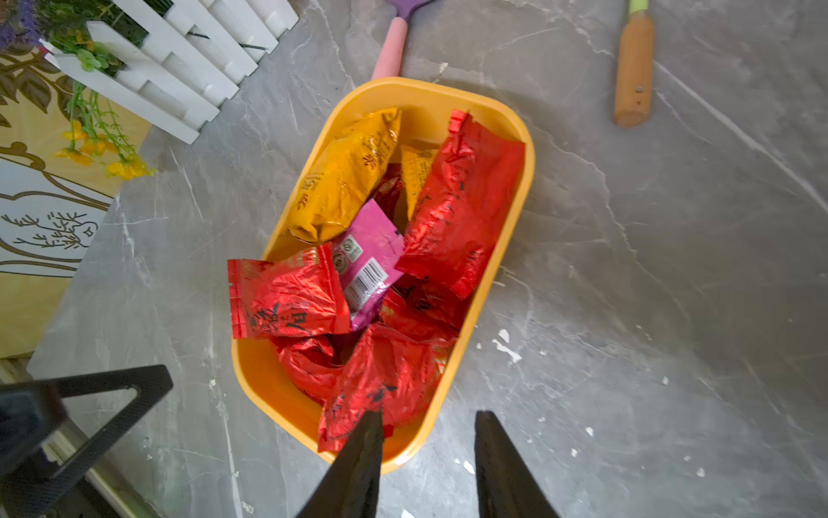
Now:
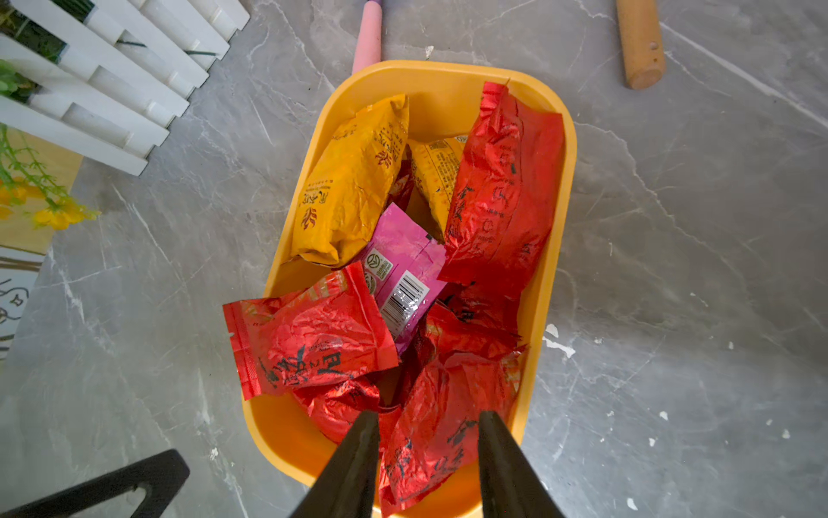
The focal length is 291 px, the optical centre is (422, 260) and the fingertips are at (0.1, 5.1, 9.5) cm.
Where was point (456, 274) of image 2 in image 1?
[410, 267]
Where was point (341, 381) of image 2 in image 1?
[304, 337]
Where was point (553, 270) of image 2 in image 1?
[493, 278]
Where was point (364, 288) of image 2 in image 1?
[332, 265]
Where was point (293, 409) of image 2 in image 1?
[271, 355]
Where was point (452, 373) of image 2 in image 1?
[377, 342]
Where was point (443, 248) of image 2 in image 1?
[403, 243]
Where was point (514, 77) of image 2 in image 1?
[493, 104]
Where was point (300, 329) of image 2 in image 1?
[277, 288]
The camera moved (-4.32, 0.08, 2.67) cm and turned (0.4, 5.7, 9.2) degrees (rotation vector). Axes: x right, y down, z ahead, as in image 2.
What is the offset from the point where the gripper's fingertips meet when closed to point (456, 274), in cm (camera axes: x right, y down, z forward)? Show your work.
Match in image 1: (410, 267)
Lens distortion: small
With the camera's turn undone = (410, 267) rotated by (-0.4, -5.7, -9.2) degrees = (382, 273)
Shift in x = 382 - 456 = -74 px
Pixels from centre = 382 - 422 = -40 px
Depth = (focal length * move right - pixels from centre * move ahead) / shift = (291 * (-4.32) - (-40) * 2.67) / (-74) = (-1257.12 - (-106.8)) / (-74) = -1150.32 / (-74) = 15.5 cm
Right of the camera = (x - centre x) * depth / focal length = (456 - 422) * 15.5 / 291 = 1.8 cm
Down from the camera = (y - centre y) * depth / focal length = (274 - 260) * 15.5 / 291 = 0.7 cm
From the fingertips = (right, down, depth) - fingertips = (1.8, 0.7, 15.5) - (0.1, 5.1, 9.5) = (1.7, -4.4, 6.0) cm
If I closed now, would that point be between the fingertips? no
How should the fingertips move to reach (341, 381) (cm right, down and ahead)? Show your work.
Match in image 1: (304, 337)
Lens distortion: small
With the camera's turn undone = (304, 337) rotated by (-0.4, -5.7, -9.2) degrees = (284, 364)
Shift in x = 284 - 341 = -57 px
Pixels from centre = 284 - 422 = -138 px
Depth = (focal length * move right - pixels from centre * move ahead) / shift = (291 * (-4.32) - (-138) * 2.67) / (-57) = (-1257.12 - (-368.46)) / (-57) = -888.66 / (-57) = 15.6 cm
Right of the camera ~ -4.3 cm
Down from the camera ~ 6.1 cm
From the fingertips = (right, down, depth) - fingertips = (-4.3, 6.1, 15.6) - (0.1, 5.1, 9.5) = (-4.4, 1.0, 6.1) cm
If I closed now, would that point be between the fingertips? no
